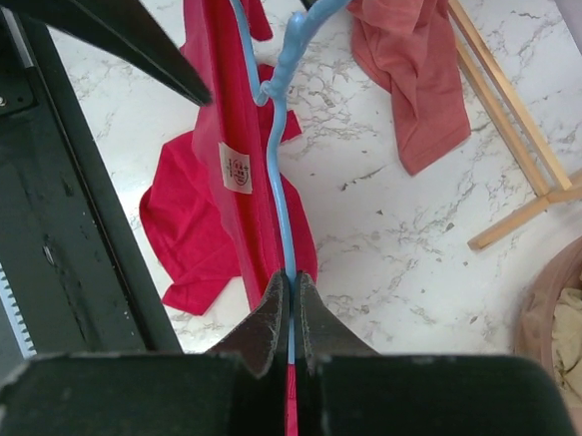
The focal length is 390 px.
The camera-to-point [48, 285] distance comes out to 46.0 centimetres.
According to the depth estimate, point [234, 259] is 48.3 centimetres from the camera.
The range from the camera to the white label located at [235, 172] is 21.5 centimetres.
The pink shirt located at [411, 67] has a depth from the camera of 52.0 centimetres.
